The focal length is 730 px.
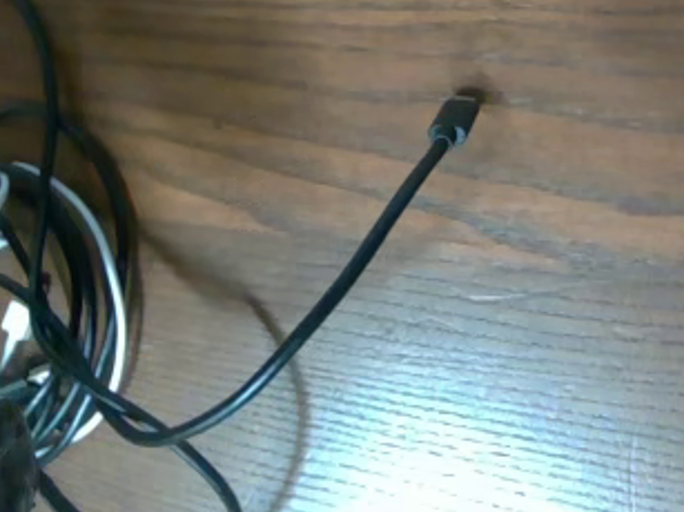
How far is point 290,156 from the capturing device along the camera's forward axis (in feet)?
0.880

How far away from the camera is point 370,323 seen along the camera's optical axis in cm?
26.2

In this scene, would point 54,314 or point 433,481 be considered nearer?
point 433,481

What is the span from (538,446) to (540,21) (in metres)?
0.140

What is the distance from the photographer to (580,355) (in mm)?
234

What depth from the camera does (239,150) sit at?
27.6 cm

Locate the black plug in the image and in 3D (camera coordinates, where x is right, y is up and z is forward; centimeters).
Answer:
[460,112], at (3.9, 4.7, 23.5)

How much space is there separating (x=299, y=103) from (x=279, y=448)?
130 millimetres

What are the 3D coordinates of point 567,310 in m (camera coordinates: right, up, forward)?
(0.073, -0.017, 0.235)

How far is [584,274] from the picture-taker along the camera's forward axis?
0.759 feet

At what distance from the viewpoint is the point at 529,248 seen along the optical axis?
0.237 meters

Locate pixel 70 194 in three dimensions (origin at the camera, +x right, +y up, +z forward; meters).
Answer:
(-0.111, 0.025, 0.298)

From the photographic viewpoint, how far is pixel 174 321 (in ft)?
0.965

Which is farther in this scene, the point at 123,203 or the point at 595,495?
the point at 123,203

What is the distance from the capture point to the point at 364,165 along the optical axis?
0.257 m

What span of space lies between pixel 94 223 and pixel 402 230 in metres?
0.127

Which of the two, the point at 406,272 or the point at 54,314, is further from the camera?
the point at 54,314

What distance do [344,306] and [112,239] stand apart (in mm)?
105
